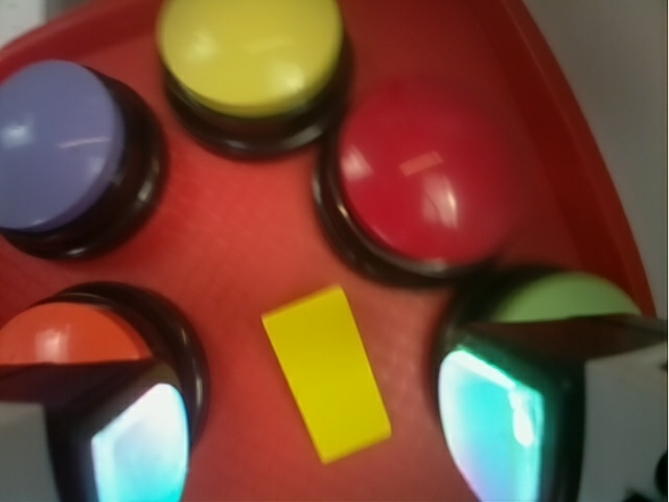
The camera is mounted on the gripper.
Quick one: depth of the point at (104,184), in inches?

4.8 inches

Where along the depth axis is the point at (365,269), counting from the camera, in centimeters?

13.7 centimeters

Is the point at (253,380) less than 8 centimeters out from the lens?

no

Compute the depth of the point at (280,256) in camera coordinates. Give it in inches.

5.7 inches

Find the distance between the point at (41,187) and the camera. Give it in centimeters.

11.8 centimeters

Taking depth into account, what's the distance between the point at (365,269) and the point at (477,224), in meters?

0.044 meters

